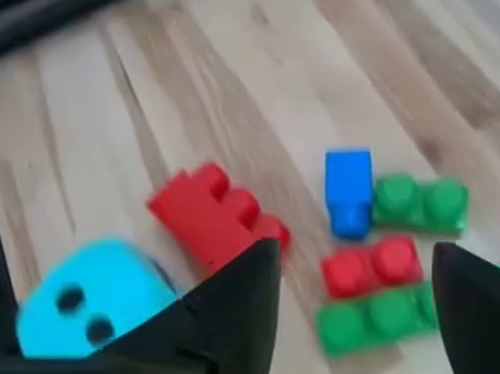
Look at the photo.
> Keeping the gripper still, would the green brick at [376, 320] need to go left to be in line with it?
Yes
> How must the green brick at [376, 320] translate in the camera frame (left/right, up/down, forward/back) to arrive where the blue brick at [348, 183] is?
Left by 1.3 centimeters, up by 8.1 centimeters and forward by 4.0 centimeters
